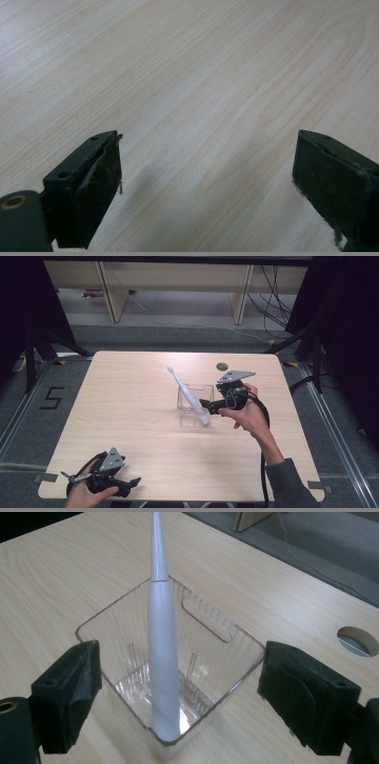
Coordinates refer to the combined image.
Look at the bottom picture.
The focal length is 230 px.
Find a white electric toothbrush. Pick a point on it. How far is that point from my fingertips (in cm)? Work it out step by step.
Where the fingertips would meet: pixel (177, 651), depth ≈ 11.2 cm
White electric toothbrush: pixel (162, 664), depth ≈ 18.4 cm
Ahead = object depth - fingertip depth = 18.4 - 11.2 = 7.2 cm
Right of the fingertips ≈ -0.6 cm
Down from the fingertips ≈ 1.5 cm
Total distance = sqrt(ahead^2 + right^2 + down^2) = sqrt(7.2^2 + (-0.6)^2 + 1.5^2) = 7.4 cm
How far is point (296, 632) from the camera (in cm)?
30.3
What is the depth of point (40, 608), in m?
0.328
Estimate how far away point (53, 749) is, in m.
0.069
